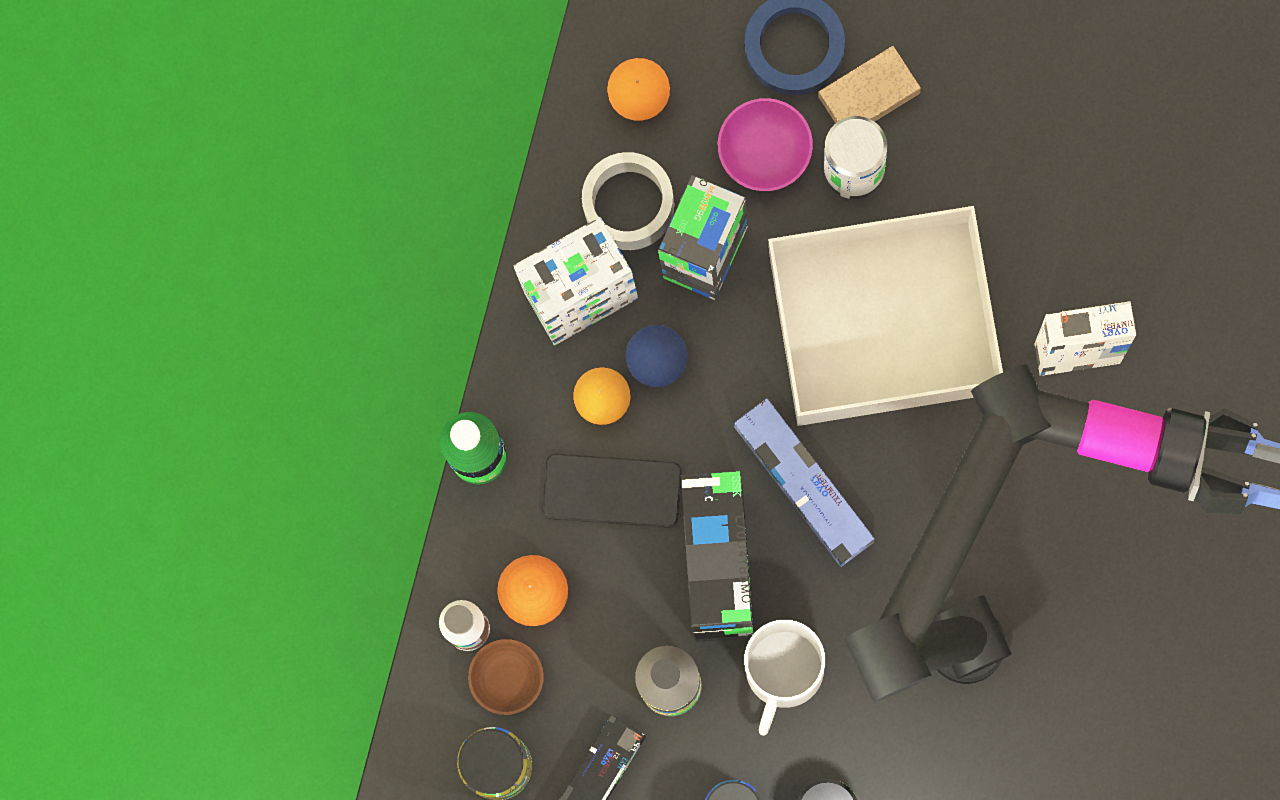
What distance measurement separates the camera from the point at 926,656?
352.0 centimetres

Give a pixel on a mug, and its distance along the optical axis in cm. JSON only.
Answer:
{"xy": [783, 666], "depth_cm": 385.6}

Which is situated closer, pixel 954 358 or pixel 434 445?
pixel 954 358

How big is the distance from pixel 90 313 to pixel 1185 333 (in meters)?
1.577

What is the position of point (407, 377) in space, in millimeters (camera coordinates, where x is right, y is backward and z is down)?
(-305, -4737, -29)

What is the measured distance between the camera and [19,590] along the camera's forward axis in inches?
185.69

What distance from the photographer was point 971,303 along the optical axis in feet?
12.821

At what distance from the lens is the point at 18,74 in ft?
15.818

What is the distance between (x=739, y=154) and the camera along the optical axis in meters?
3.941

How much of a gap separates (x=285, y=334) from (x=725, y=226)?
3.712ft

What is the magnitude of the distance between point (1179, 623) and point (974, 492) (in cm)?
45.0

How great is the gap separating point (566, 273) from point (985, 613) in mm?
559

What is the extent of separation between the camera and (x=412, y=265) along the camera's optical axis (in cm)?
476.0

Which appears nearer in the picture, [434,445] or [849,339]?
[849,339]

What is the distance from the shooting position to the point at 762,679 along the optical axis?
385.5 centimetres

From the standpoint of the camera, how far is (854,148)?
150.29 inches

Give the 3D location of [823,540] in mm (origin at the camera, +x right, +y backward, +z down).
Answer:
(195, -3842, 149)

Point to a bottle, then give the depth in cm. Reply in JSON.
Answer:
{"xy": [473, 448], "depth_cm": 376.2}
